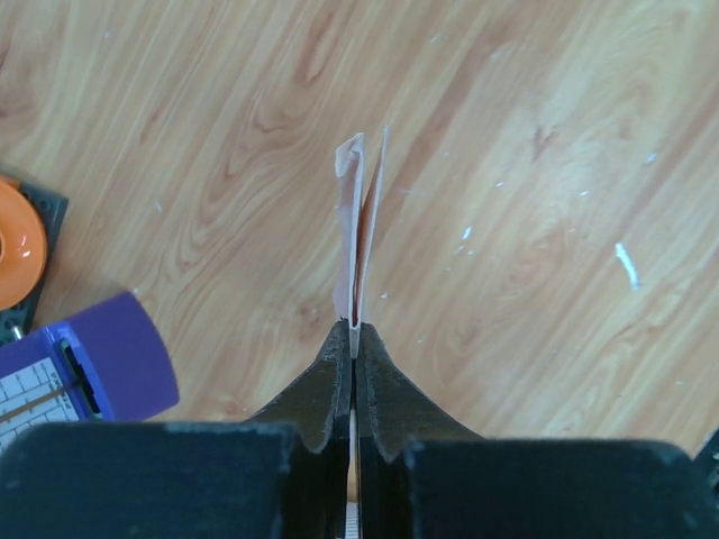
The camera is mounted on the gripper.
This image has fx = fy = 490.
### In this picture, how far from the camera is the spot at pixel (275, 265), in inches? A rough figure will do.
Estimated at 14 in.

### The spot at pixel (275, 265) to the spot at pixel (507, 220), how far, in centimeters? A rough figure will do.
It's about 16 cm.

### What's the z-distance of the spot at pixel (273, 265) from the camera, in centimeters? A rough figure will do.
The camera is 35 cm from the spot at pixel (273, 265).

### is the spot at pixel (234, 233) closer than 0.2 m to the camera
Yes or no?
No

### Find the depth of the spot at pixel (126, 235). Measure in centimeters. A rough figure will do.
Depth: 36 cm.

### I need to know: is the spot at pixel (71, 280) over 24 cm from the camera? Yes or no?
Yes

